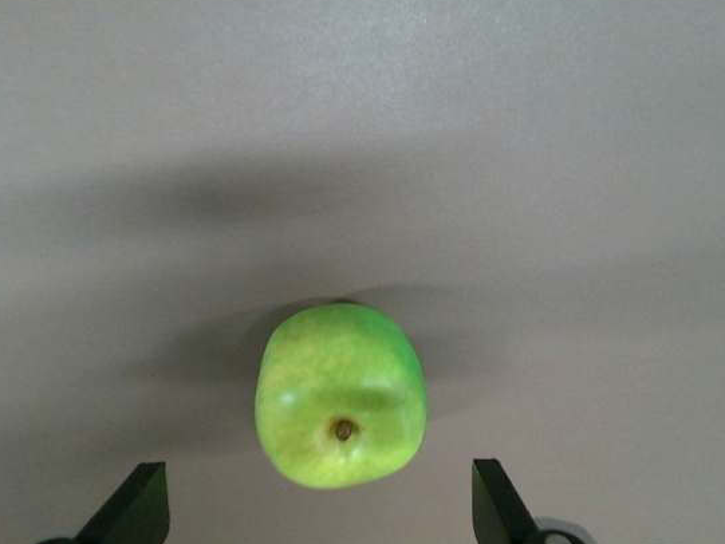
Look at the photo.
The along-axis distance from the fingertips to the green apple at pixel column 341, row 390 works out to 0.054 metres.
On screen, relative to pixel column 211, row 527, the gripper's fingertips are higher.
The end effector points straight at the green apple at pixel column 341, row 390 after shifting 0.006 metres right and 0.008 metres up.
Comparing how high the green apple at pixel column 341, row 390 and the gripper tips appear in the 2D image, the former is higher.
